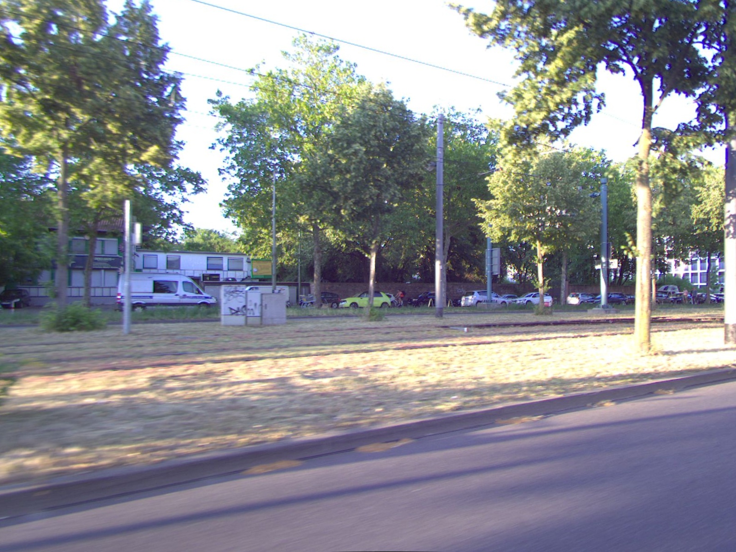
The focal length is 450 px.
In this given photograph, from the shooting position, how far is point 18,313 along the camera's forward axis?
20.9 m

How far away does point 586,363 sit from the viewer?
7484 millimetres

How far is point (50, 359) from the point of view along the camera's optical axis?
807cm

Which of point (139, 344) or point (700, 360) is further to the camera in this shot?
point (139, 344)

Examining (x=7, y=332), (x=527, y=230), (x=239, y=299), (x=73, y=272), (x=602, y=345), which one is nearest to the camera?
(x=602, y=345)

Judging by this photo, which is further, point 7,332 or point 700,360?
point 7,332

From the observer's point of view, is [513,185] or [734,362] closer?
[734,362]

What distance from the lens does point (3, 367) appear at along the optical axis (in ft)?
23.4

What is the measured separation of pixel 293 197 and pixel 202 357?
20609 millimetres

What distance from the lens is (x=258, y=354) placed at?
331 inches

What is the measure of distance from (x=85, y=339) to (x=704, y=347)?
13.8m

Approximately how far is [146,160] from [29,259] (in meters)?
31.3

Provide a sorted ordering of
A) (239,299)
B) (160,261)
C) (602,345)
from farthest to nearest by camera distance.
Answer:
(160,261) > (239,299) > (602,345)

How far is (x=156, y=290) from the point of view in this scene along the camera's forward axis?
2868cm

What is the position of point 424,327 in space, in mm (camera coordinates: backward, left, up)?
(-13928, -1755, -1539)

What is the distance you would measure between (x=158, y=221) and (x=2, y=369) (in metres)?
24.4

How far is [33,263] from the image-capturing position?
37.0m

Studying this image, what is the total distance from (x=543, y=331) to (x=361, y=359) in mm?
6834

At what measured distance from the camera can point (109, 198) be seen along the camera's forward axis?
558 inches

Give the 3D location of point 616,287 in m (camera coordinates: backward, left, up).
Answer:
(-63.06, -35.54, -1.52)

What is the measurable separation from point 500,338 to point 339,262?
46.5 metres

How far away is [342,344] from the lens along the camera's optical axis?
9727mm

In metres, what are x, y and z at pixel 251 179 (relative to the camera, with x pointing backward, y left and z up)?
(-28.69, 7.21, 5.78)
